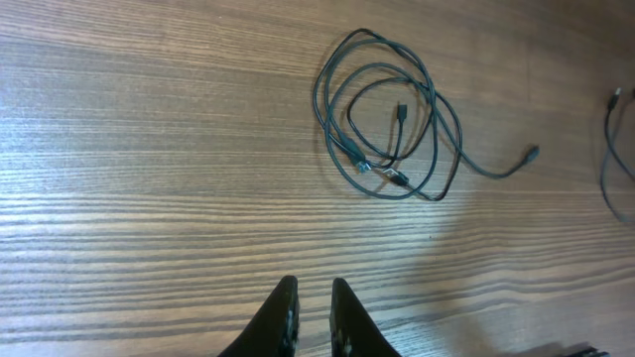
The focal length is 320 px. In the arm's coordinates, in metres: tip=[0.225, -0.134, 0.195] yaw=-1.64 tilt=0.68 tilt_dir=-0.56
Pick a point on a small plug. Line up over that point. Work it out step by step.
Small plug: pixel (395, 177)
Spot straight below the gripper: (232, 244)
Gap right in the picture ~ 0.171 m
Gap up in the picture ~ 0.071 m
Picture right, in the arm's axes = (cos(yaw), sin(yaw)) = (cos(-1.64), sin(-1.64)) = (-0.069, -0.998)
Picture up, in the arm's axes = (-sin(yaw), cos(yaw)) = (0.998, -0.069)
Move = gap right * picture right + gap up * picture up = 0.171 * (-0.069, -0.998) + 0.071 * (0.998, -0.069) = (0.059, -0.176) m
New position = tip + move = (0.225, -0.134) + (0.059, -0.176) = (0.284, -0.310) m
Distance to move = sqrt(0.059**2 + (-0.176)**2) = 0.186 m
Lined up before moving (within 0.02 m)? 0.186 >= 0.02, so no
